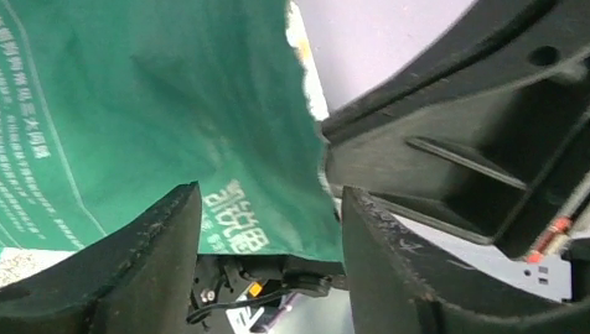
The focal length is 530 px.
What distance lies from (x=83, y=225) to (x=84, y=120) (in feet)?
0.132

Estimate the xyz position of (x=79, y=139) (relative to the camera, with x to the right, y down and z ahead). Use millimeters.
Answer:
(-65, -8, 159)

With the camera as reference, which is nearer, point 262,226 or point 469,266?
point 469,266

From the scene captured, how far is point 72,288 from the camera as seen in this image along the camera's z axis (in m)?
0.076

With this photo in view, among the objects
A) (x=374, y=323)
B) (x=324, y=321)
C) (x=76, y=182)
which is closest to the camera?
(x=374, y=323)

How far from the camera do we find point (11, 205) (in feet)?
0.569

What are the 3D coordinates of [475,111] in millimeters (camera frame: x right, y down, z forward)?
(55, -17, 163)

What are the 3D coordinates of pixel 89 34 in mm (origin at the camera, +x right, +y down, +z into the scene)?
(-56, -36, 141)

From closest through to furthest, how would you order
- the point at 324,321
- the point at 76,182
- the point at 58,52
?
the point at 58,52, the point at 76,182, the point at 324,321

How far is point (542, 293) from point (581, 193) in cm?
36.1

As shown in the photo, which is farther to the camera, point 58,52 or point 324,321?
point 324,321

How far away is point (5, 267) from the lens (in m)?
0.394

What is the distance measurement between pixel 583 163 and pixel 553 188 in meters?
0.012

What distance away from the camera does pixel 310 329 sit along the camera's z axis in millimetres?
733

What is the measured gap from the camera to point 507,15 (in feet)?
0.560

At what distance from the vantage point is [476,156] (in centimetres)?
17.3

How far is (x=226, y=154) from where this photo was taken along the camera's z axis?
0.158 metres

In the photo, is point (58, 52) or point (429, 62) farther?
point (429, 62)

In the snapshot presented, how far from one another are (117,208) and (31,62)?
0.175 ft

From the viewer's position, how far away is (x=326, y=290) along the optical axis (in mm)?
538

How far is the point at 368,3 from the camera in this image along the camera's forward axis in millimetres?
753

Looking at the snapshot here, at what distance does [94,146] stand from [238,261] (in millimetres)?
433

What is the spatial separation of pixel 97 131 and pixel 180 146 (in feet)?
0.083
